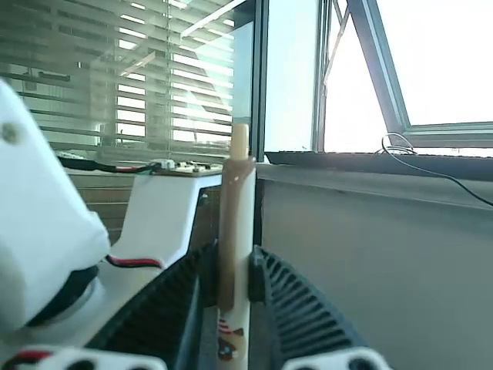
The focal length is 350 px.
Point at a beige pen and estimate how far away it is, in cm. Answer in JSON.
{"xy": [239, 169], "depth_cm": 12.0}
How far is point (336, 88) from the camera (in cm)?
82.8
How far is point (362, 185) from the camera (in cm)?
46.8
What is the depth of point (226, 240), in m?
0.12
